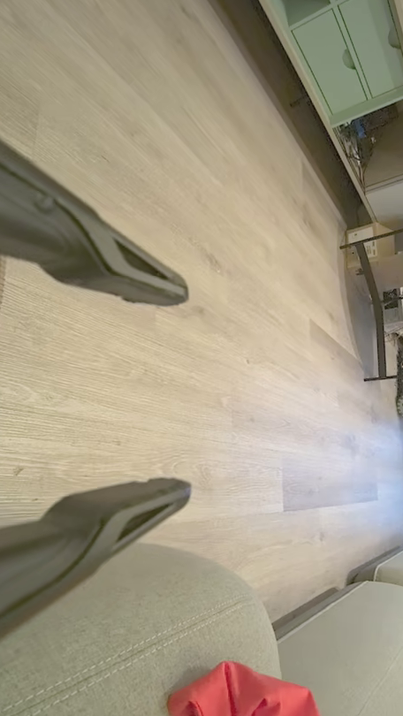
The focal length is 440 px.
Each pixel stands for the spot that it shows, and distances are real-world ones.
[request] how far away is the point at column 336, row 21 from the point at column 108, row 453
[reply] ~1.484 metres
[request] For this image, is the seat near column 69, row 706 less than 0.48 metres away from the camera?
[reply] yep
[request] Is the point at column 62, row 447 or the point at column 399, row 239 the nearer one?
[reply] the point at column 62, row 447
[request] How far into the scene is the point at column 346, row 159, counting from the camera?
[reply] ~1.957 metres
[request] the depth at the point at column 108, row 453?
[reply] ~0.784 metres
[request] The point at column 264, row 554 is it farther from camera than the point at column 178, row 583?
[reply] yep
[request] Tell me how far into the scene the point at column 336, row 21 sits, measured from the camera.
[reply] ~1.400 metres
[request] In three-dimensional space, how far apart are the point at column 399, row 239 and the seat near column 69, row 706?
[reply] ~2.370 metres
